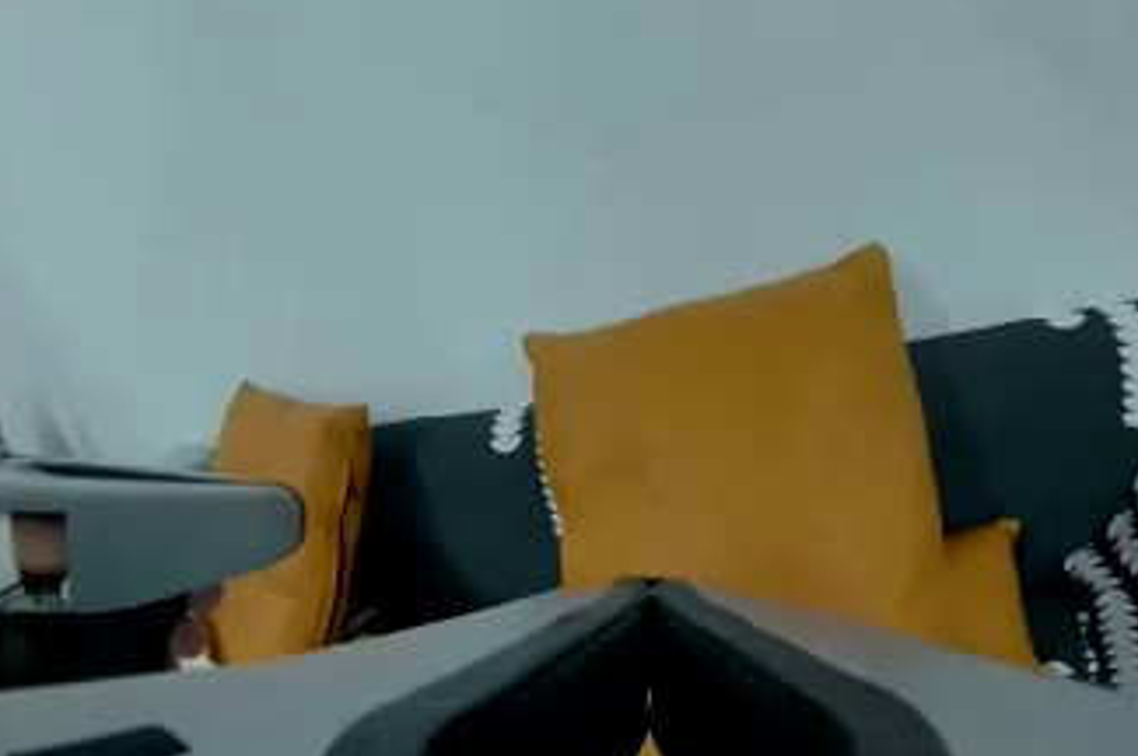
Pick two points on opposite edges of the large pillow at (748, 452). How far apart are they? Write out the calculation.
Actual span ≈ 32.8 cm
Opposite edges: (550, 484), (924, 424)
Apparent span = √((924 - 550)² + (484 - 424)²) = 379 px
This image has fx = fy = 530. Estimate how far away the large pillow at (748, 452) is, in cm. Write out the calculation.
Depth = focal length · actual span / apparent span = 530 · 32.8 / 379 = 45.9 cm
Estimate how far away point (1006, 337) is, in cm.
50.2
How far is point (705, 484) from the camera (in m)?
0.412
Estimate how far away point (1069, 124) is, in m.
0.425
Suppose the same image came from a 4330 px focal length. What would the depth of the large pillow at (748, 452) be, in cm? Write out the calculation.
Depth = focal length · actual span / apparent span = 4330 · 32.8 / 379 = 374.7 cm
